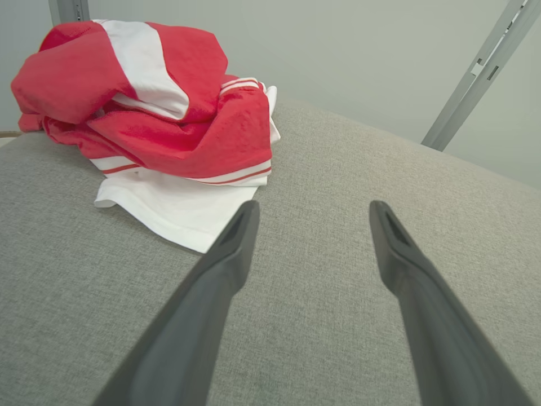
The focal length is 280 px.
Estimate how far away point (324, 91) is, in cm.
74.8
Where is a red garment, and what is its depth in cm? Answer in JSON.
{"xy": [128, 93], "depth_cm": 19.8}
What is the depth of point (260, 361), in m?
0.170
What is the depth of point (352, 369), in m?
0.181
